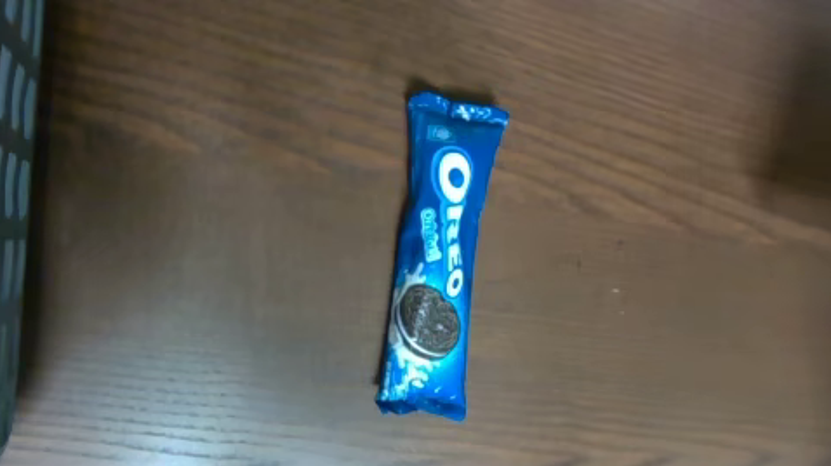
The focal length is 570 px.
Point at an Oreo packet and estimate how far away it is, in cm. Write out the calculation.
Position in the image: (456, 129)
Opposite edges: (424, 409), (459, 103)
Apparent size = sqrt((459 - 424)^2 + (409 - 103)^2) = 308 px
Actual size: about 19.2 cm
Depth = focal length * actual size / apparent size = 570 * 19.2 / 308 = 35.5 cm
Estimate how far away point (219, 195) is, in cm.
32.7
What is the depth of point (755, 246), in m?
0.459
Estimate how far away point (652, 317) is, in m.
0.433
